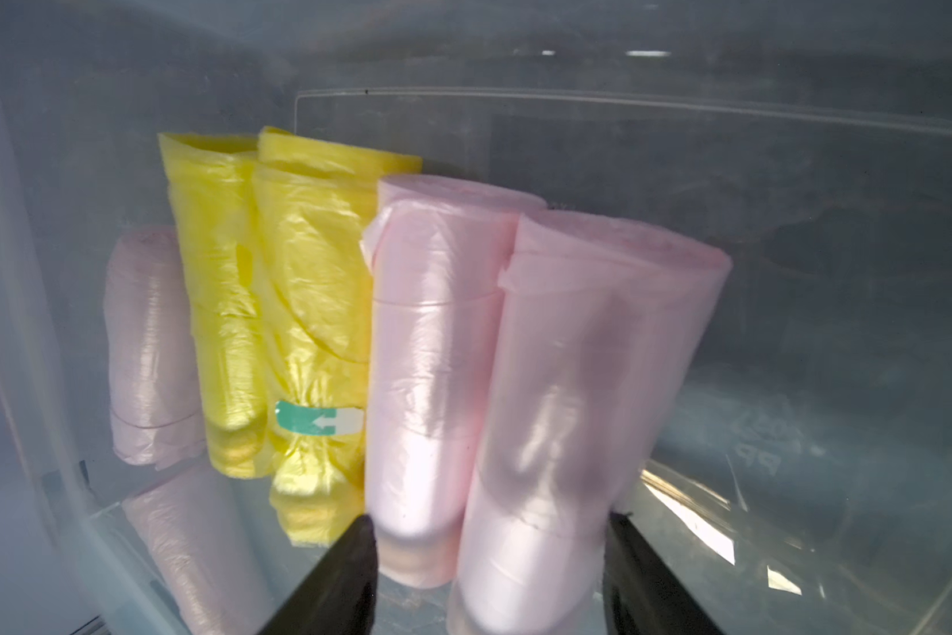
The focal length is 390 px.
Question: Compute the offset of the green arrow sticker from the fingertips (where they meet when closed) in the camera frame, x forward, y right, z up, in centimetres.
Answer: [3.0, -6.0, 2.1]

